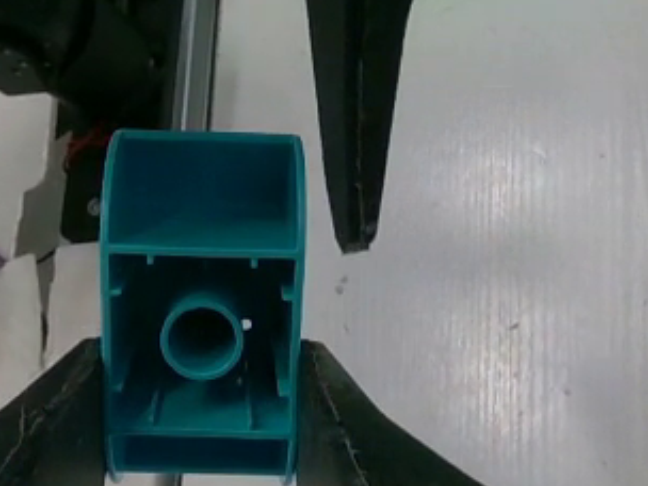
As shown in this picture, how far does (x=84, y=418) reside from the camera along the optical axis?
115mm

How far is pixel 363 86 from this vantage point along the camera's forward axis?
125 millimetres

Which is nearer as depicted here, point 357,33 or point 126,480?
point 357,33

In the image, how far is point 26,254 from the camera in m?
0.513

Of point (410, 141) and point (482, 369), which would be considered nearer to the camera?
point (482, 369)

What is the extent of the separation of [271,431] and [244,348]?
0.016 metres

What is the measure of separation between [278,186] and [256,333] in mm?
25

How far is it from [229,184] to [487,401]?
24.0 cm

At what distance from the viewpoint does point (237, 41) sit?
477mm

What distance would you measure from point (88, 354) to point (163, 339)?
0.042ft

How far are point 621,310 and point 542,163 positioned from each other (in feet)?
0.238

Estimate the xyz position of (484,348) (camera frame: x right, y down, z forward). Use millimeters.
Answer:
(67, 45, 362)

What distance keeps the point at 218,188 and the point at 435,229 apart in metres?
0.255

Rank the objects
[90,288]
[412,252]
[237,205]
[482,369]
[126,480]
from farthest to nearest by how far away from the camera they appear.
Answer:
[90,288], [126,480], [412,252], [482,369], [237,205]

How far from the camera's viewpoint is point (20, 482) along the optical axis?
8.3 cm

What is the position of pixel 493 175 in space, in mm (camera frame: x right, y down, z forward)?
(74, -30, 383)

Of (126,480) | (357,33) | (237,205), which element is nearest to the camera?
(357,33)

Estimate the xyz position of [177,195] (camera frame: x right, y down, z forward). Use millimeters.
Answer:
(-25, -8, 142)

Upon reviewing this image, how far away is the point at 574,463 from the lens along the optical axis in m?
0.333

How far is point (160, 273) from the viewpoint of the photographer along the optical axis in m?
0.135

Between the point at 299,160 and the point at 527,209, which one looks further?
the point at 527,209

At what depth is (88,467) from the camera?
118 mm

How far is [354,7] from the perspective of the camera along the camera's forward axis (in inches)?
4.71
